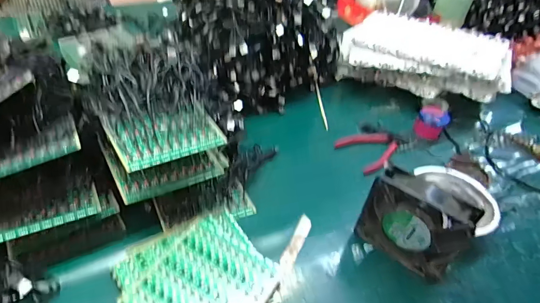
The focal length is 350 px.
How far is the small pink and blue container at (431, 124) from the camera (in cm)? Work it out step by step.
Endpoints: (439, 106), (422, 139)
Actual span ≈ 7.2 cm
Span in pixels = √((439 − 422)² + (139 − 106)²) = 37 px
Depth = focal length × actual span / span in pixels = 350 × 7.2 / 37 = 68.1 cm
